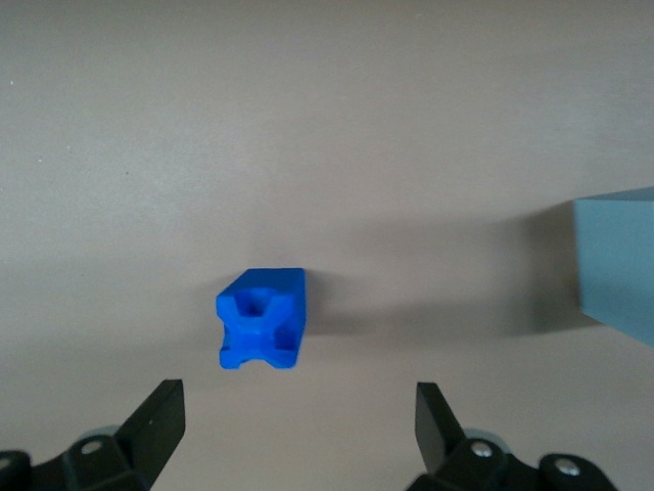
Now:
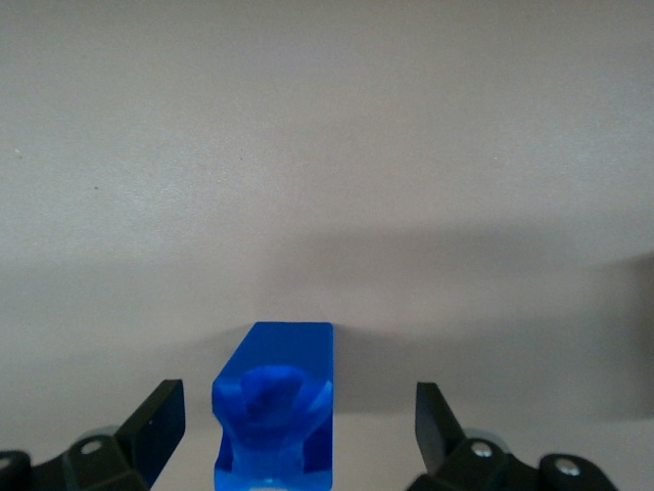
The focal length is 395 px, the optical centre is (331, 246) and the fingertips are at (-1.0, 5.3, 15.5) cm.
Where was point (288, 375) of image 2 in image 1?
[268, 294]
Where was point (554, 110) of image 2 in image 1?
[462, 107]
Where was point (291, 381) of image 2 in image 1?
[267, 295]
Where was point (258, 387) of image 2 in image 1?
[245, 299]
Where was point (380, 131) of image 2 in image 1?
[335, 125]
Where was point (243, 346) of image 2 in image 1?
[236, 280]
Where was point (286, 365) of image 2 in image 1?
[267, 287]
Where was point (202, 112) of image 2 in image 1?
[203, 113]
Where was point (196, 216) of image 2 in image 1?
[201, 192]
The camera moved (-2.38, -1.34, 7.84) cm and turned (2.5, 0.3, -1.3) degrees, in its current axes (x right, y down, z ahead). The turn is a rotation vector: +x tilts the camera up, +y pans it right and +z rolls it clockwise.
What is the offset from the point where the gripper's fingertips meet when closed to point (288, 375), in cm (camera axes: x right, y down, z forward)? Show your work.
Same point in image 1: (268, 294)
Lens distortion: small
Corrected for the turn = (268, 294) rotated by (-2.5, -0.3, 1.3) degrees = (264, 310)
Disparity in y = 310 − 375 = -65 px
Pixels from centre = 310 − 246 = 64 px
Depth = (focal length × move down − pixels from centre × move ahead) / disparity = (395 × (-1.34) − 64 × 7.84) / (-65) = (-529.3 − 501.76) / (-65) = -1031.06 / (-65) = 15.9 cm
Right of the camera = (x − centre x) × depth / focal length = (288 − 331) × 15.9 / 395 = -1.7 cm
Down from the camera = (y − centre y) × depth / focal length = (375 − 246) × 15.9 / 395 = 5.2 cm
From the fingertips = (right, down, depth) − fingertips = (-1.7, 5.2, 15.9) − (-1.0, 5.3, 15.5) = (-0.7, -0.1, 0.4) cm
Would closing now pinch that exact spot? yes
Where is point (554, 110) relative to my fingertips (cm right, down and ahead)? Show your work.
Same point in image 1: (462, 107)
Lens distortion: small
Corrected for the turn = (462, 107) rotated by (-2.5, -0.3, 1.3) degrees = (461, 129)
Disparity in x = 461 − 554 = -93 px
Pixels from centre = 461 − 331 = 130 px
Depth = (focal length × move right − pixels from centre × move ahead) / disparity = (395 × (-2.38) − 130 × 7.84) / (-93) = (-940.1 − 1019.2) / (-93) = -1959.3 / (-93) = 21.1 cm
Right of the camera = (x − centre x) × depth / focal length = (554 − 331) × 21.1 / 395 = 11.9 cm
Down from the camera = (y − centre y) × depth / focal length = (110 − 246) × 21.1 / 395 = -7.3 cm
From the fingertips = (right, down, depth) − fingertips = (11.9, -7.3, 21.1) − (-1.0, 5.3, 15.5) = (12.9, -12.6, 5.6) cm
Would closing now pinch that exact spot? no
